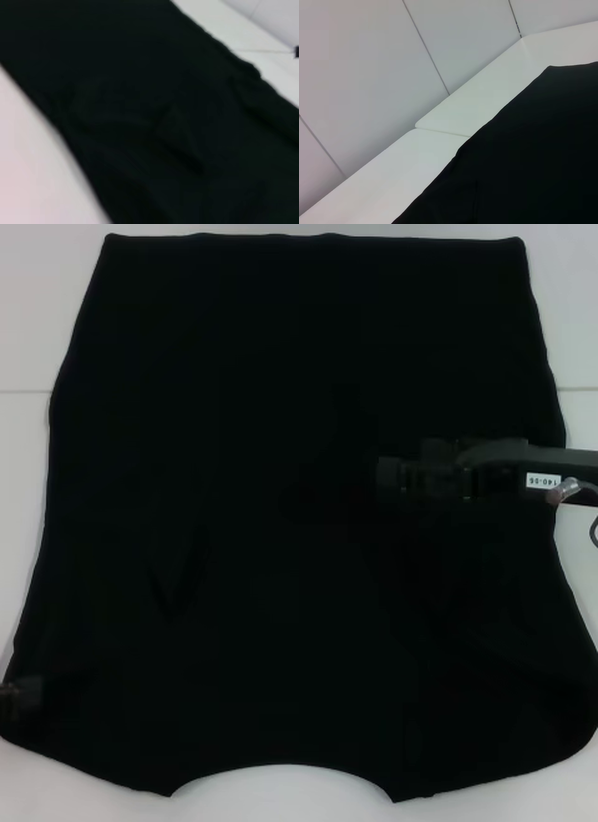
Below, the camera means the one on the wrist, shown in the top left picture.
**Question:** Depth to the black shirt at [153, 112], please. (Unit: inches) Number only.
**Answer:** 13.4

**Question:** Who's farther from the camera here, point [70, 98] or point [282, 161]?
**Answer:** point [282, 161]

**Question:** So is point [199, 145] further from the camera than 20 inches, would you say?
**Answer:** No.

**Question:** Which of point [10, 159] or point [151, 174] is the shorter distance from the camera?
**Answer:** point [10, 159]

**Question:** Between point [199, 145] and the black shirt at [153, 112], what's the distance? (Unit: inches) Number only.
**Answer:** 2.6

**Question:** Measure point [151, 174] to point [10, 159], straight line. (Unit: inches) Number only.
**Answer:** 4.8

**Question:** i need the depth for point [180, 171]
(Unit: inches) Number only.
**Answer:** 11.3

